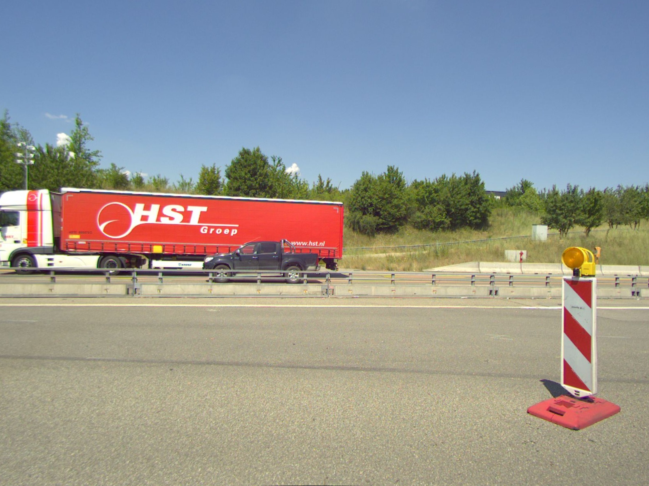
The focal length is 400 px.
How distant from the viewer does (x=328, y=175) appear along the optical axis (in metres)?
57.8

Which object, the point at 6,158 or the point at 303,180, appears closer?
the point at 6,158

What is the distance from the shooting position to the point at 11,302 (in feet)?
29.5

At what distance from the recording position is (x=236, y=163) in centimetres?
4268

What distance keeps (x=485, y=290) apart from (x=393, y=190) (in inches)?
1464

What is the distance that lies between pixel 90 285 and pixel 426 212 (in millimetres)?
45194

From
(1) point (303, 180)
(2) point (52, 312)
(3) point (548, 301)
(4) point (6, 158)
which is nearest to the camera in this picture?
(2) point (52, 312)

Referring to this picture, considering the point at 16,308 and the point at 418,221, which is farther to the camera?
the point at 418,221

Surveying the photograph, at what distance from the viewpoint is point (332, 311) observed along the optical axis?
898 cm

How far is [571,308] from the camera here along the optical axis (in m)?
3.93

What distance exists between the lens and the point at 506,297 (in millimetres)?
12905

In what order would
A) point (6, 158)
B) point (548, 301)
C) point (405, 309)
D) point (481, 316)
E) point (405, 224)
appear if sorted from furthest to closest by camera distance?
point (405, 224) → point (6, 158) → point (548, 301) → point (405, 309) → point (481, 316)

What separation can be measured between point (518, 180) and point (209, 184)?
179 ft

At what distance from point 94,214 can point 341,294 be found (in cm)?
1346

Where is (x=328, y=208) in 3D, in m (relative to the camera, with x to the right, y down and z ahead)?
(0.21, -1.75, 21.07)

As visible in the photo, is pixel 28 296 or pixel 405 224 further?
pixel 405 224

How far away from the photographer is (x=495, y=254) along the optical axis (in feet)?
115

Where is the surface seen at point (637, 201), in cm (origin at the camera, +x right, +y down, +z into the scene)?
(3403, -433, 4428)

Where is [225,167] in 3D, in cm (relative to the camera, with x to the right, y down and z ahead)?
(-1080, -796, 4355)

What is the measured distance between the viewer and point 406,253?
33835 mm

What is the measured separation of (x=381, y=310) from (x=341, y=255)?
8.92m

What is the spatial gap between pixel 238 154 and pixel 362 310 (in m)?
37.0

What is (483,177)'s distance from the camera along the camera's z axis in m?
57.4
